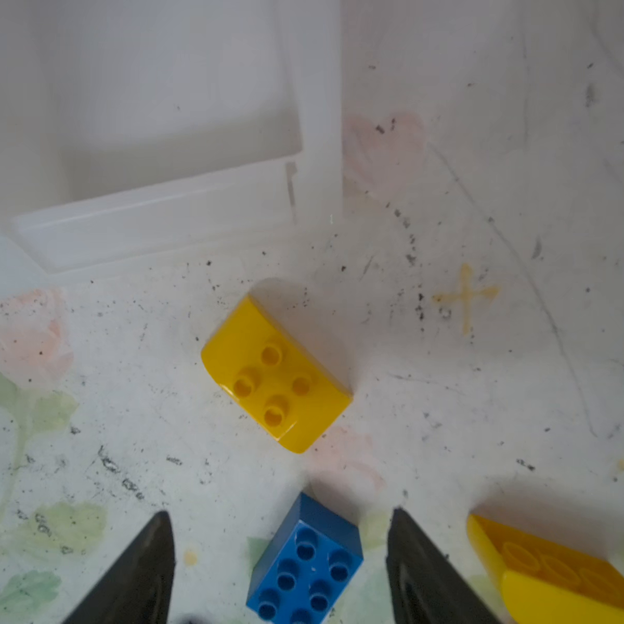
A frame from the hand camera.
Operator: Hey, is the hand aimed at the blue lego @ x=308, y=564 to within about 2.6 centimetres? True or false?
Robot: False
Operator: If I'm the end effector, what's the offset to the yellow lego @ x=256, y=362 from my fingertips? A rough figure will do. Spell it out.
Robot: Left by one centimetre; up by one centimetre; forward by five centimetres
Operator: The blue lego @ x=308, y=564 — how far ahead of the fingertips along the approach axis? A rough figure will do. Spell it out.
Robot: Three centimetres
